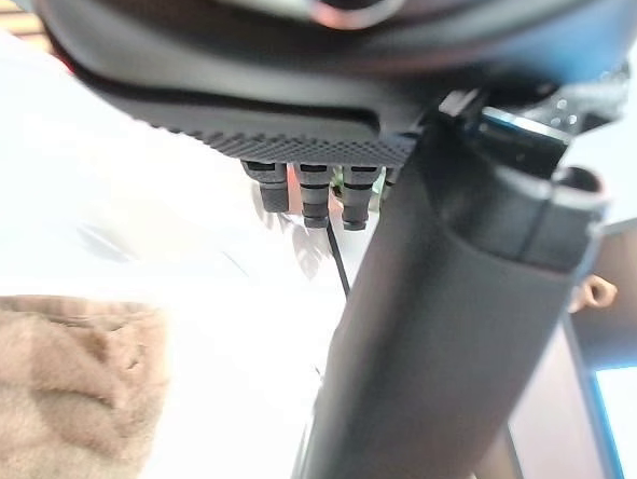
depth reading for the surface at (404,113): 2.2 in
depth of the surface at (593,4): 1.5 in
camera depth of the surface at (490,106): 2.0 in
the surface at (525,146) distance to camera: 1.9 in
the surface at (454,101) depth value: 2.0 in
